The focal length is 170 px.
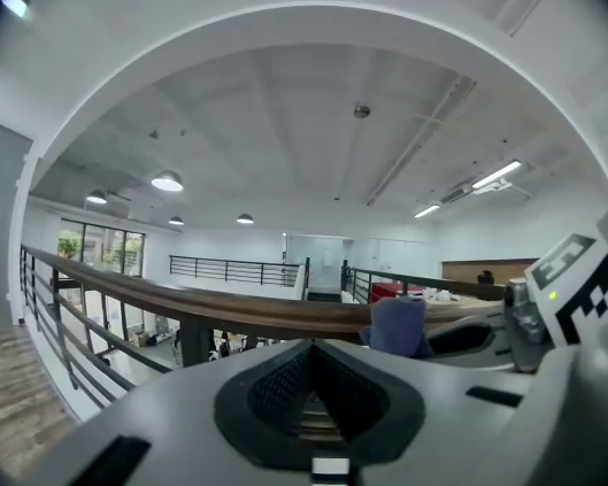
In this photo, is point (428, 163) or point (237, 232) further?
point (237, 232)

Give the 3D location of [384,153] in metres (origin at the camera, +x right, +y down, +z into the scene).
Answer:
(1.776, -2.035, 3.456)

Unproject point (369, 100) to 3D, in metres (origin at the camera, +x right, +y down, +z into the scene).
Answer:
(0.996, -2.258, 2.210)

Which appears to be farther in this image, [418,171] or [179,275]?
[179,275]

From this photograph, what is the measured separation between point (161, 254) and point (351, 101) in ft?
28.35

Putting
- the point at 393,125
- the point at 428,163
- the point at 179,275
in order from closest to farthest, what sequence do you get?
the point at 393,125
the point at 428,163
the point at 179,275

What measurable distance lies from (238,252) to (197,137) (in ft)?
15.11

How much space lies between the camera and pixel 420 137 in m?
2.54

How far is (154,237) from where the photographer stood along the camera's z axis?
615.7 cm

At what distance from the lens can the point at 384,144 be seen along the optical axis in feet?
10.40

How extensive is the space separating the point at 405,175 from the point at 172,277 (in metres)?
9.62

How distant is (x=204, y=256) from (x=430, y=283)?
25.669ft

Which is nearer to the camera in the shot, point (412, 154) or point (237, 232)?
point (412, 154)

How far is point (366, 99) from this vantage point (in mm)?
2203

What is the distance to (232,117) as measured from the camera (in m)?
2.75

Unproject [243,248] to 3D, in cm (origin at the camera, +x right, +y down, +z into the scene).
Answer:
(-248.4, 22.1, 688.8)

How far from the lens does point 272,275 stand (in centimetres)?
664.6

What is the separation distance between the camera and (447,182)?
3.65 m

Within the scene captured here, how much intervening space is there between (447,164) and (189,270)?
956.7cm

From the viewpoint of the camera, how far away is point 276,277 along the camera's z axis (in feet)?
21.75

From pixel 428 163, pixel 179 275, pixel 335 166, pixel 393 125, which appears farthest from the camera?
pixel 179 275

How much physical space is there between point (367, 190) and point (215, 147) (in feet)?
14.81

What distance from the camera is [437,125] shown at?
2.15m
